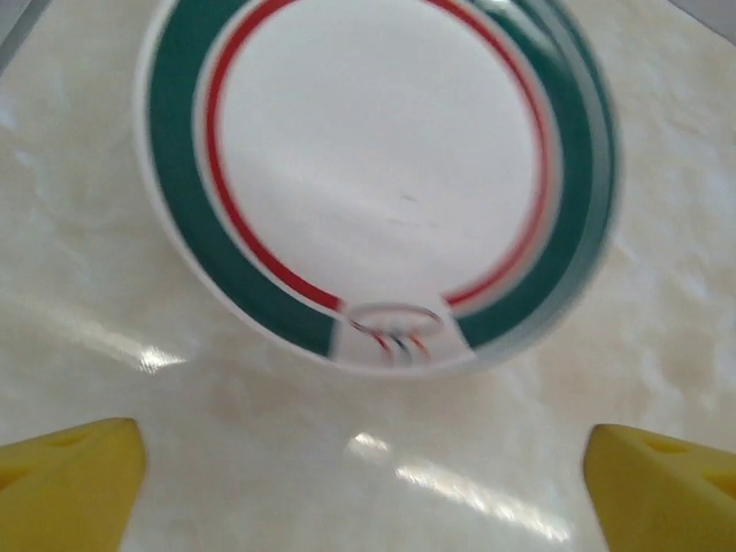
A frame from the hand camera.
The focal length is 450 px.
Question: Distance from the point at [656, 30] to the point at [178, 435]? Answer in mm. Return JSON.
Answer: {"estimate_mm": 334}

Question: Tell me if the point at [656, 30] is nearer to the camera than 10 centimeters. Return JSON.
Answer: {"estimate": false}

